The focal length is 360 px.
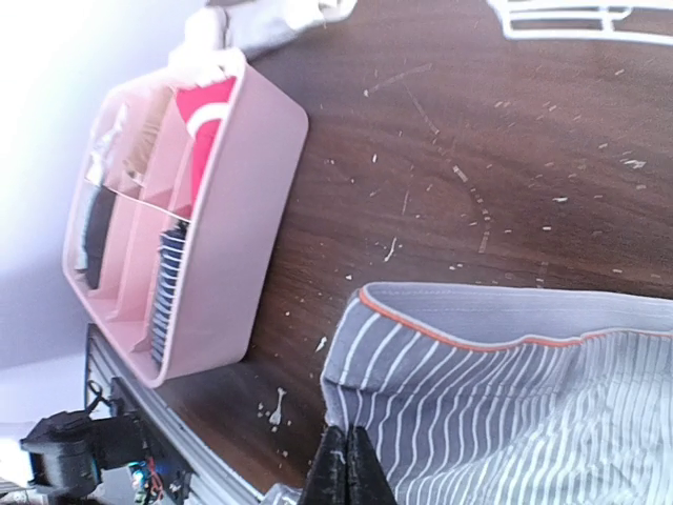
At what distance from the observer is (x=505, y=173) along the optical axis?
0.187m

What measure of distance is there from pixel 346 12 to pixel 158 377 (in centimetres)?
32.1

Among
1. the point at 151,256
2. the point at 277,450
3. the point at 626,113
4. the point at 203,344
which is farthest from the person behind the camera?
the point at 151,256

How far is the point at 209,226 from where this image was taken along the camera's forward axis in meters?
0.207

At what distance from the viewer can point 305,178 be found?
10.42 inches

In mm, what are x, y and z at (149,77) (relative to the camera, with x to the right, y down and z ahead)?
(-181, -163, 278)

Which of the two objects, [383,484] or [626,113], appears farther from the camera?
[626,113]

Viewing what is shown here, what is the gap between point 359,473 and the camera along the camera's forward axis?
6.7 cm

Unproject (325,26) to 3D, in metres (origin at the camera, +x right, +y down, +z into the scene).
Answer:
(-0.014, -0.200, 0.279)

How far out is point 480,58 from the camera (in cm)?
20.1

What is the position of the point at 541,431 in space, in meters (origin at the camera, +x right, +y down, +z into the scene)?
(0.104, 0.095, 0.150)

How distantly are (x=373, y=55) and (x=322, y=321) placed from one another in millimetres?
202

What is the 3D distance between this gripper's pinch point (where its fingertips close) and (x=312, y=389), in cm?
15.4

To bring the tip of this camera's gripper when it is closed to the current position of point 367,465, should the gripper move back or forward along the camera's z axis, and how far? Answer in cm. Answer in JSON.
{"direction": "back", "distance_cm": 2.2}

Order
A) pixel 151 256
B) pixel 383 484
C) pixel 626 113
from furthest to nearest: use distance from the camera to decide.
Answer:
pixel 151 256 → pixel 626 113 → pixel 383 484

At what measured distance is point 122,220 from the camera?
303 mm

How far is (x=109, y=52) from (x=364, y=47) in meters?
0.397

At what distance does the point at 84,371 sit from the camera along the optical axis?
0.467 metres

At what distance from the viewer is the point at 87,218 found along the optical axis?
1.045 feet

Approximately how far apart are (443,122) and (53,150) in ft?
1.616

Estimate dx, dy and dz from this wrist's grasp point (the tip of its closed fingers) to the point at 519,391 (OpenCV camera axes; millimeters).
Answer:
(86, 14, 58)

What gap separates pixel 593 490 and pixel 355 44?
346 mm

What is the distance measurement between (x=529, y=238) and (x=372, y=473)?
15.6 cm

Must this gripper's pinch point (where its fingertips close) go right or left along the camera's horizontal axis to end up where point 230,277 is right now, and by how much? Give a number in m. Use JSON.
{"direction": "left", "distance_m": 0.076}

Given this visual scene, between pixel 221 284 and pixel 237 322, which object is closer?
pixel 221 284

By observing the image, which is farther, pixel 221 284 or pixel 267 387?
pixel 267 387

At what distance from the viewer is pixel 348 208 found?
241 millimetres
